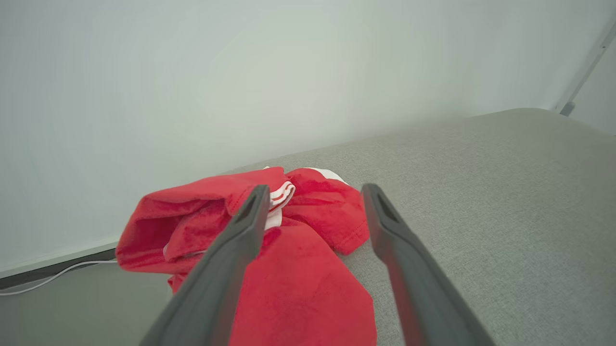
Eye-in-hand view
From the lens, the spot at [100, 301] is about forty-six centimetres away.
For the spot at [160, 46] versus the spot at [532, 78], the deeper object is the spot at [532, 78].
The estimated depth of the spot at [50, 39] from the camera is thirty-three centimetres.
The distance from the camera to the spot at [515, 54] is fifty-four centimetres.
